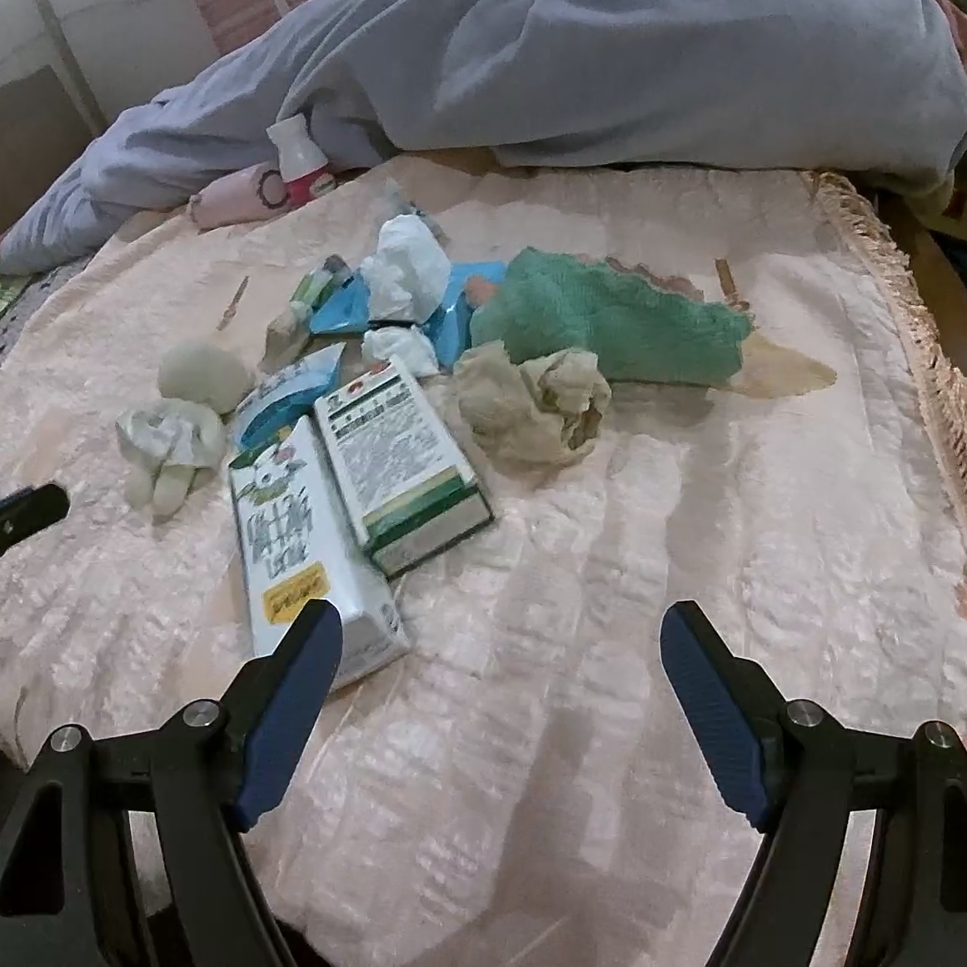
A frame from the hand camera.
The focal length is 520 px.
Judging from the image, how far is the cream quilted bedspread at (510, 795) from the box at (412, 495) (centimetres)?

Around 11.0 centimetres.

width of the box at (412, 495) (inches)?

Around 1.9 inches.

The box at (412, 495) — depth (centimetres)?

Around 18.7 centimetres.

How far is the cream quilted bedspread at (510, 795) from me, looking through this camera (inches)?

Around 5.3 inches.

